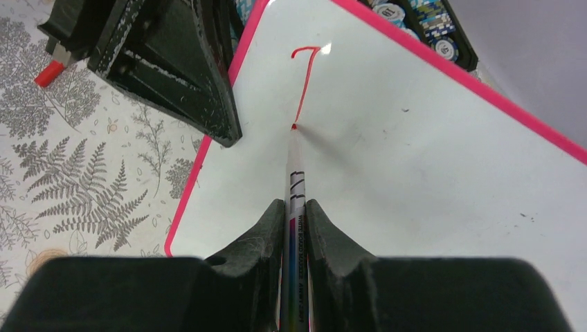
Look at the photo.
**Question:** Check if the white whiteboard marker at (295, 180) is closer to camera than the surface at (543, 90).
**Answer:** yes

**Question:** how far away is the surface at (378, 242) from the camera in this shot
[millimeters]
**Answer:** 218 mm

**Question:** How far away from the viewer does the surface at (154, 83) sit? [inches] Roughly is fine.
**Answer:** 7 in

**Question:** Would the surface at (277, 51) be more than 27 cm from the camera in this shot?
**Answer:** no

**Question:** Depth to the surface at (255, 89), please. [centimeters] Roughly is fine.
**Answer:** 18 cm

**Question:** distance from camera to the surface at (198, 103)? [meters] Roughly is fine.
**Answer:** 0.18 m

